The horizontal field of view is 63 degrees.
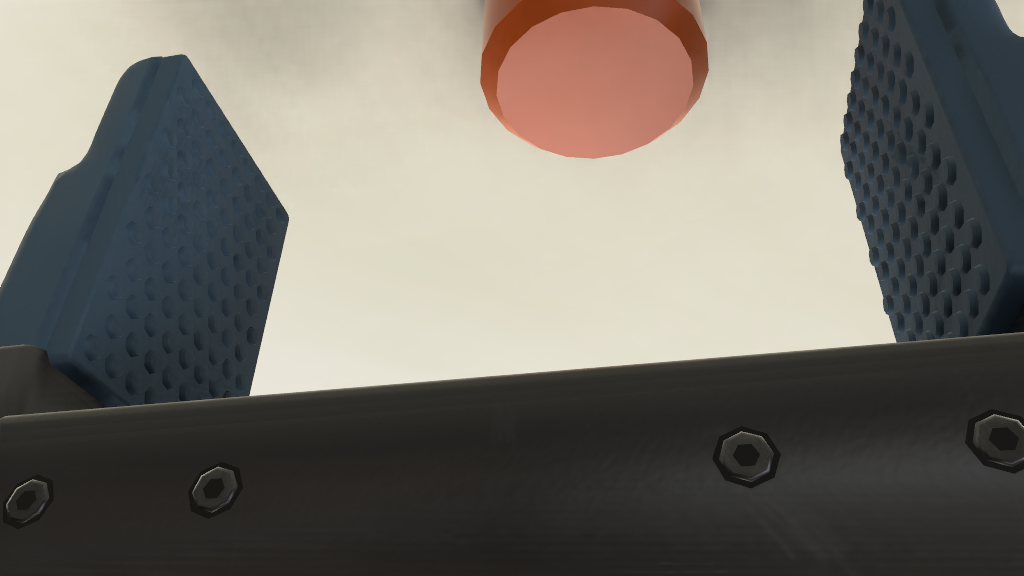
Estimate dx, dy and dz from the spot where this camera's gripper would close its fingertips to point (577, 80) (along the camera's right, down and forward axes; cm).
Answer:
(0.7, -0.4, 0.0)

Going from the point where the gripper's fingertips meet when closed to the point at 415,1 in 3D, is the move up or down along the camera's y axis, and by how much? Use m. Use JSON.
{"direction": "up", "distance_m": 0.021}

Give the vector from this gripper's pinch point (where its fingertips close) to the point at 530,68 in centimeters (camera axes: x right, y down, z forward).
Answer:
(0.0, -0.5, -0.2)

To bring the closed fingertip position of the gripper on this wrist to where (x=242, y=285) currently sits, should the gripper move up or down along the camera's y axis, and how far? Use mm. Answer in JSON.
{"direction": "down", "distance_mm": 28}

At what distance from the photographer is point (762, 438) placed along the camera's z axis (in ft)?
0.20

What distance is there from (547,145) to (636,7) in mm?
29

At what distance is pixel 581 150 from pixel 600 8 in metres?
0.03

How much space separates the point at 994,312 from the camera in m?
0.08

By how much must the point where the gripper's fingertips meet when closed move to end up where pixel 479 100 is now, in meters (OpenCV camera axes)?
(-0.009, -0.008, 0.032)

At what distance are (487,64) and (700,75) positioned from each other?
1.30 inches

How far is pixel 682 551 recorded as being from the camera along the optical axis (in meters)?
0.06

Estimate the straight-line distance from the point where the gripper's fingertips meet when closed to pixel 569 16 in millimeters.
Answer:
15

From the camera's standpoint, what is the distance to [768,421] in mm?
63

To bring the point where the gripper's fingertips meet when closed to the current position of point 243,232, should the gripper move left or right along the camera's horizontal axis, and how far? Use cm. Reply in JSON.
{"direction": "left", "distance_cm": 4.5}

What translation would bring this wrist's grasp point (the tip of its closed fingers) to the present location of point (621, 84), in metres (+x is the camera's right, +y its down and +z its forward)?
(0.014, -0.003, 0.001)

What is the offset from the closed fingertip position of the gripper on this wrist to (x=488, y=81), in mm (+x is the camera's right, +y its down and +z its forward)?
(-6, -4, 3)

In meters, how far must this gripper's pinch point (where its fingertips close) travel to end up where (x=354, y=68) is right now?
0.04

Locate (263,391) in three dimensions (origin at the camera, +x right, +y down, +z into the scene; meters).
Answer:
(-0.077, 0.032, 0.259)

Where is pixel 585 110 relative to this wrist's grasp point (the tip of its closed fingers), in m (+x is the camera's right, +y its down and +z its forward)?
(0.009, 0.000, 0.005)

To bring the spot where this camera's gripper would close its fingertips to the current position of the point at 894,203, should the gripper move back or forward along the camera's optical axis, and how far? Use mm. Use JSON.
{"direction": "back", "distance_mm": 20}
